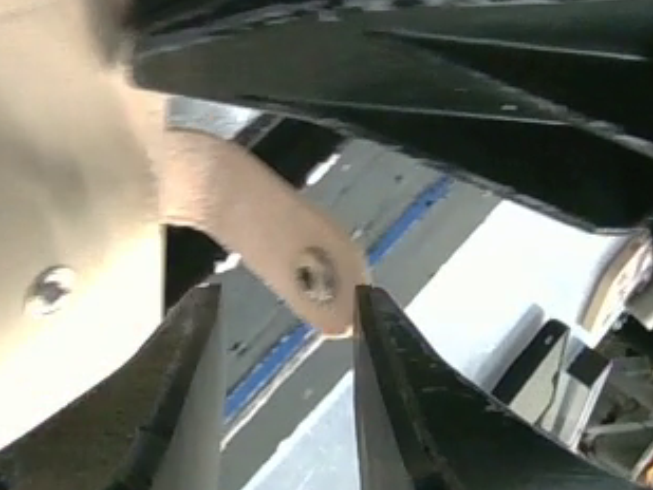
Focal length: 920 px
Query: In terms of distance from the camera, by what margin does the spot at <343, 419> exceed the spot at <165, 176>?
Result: 195 millimeters
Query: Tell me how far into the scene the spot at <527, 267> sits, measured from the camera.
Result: 455 millimeters
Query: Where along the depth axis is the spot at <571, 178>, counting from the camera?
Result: 138 millimeters
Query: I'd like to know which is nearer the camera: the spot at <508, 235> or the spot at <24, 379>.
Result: the spot at <24, 379>
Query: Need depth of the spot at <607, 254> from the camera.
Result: 603 millimeters
